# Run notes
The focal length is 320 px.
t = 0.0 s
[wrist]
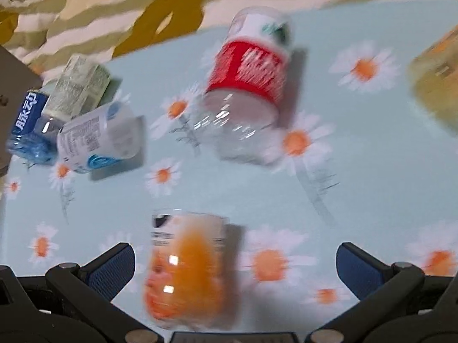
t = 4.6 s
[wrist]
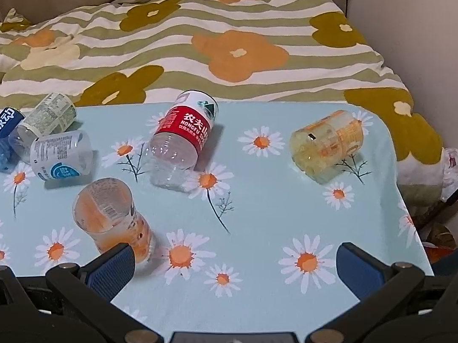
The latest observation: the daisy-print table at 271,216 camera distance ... 13.9 inches.
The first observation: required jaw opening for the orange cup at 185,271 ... 2.0 inches.
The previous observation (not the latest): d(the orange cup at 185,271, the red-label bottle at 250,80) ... 5.7 inches.
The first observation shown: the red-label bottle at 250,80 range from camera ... 9.0 inches.
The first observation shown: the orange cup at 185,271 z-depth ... 8.0 inches.
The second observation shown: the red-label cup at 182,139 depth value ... 13.9 inches.
